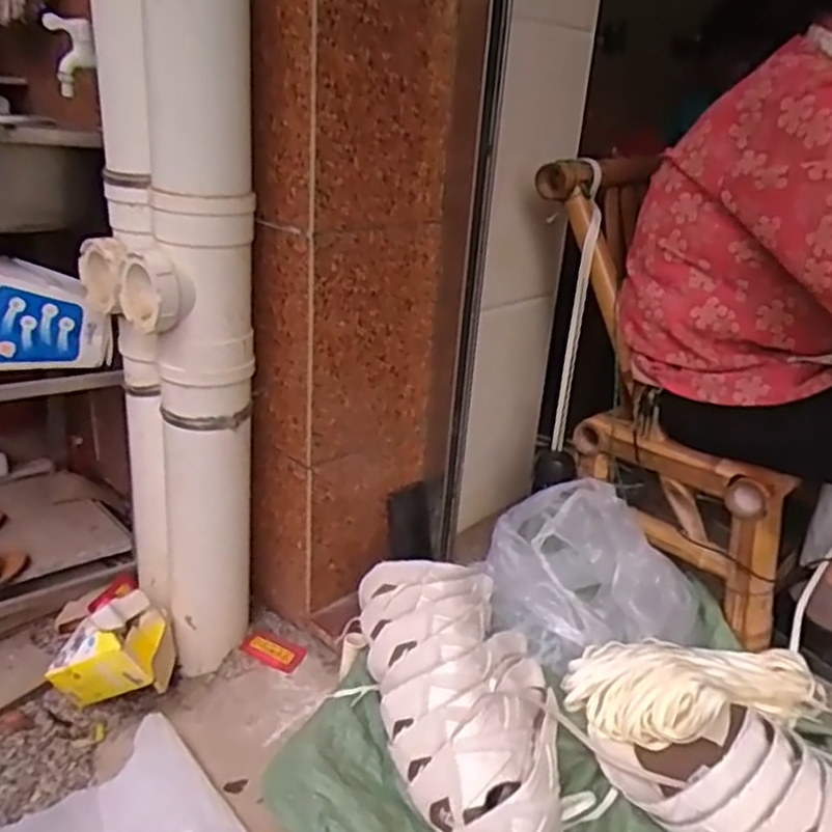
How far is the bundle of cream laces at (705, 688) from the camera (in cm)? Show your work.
Endpoints: (564, 703), (824, 690)
True size ≈ 31.3 cm
Apparent size = √((824 - 564)² + (703 - 690)²) = 260 px
Focal length ≈ 760 px
Depth = focal length × true size / apparent size = 760 × 31.3 / 260 = 91.5 cm
